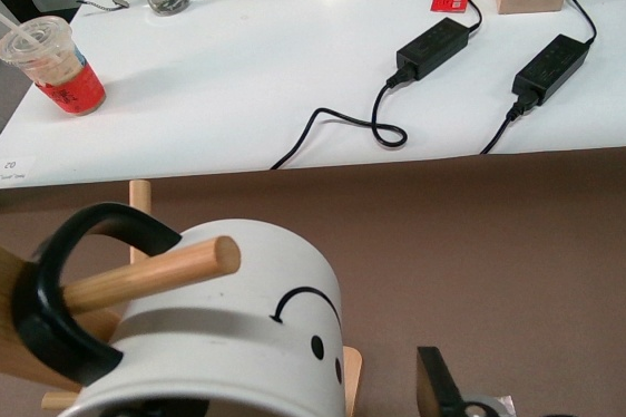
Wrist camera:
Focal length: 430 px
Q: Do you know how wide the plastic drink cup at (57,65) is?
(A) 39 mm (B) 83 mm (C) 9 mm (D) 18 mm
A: B
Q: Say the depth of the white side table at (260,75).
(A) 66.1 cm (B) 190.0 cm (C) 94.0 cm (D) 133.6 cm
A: A
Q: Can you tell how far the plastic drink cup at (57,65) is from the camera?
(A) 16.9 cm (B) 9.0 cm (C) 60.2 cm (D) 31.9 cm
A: C
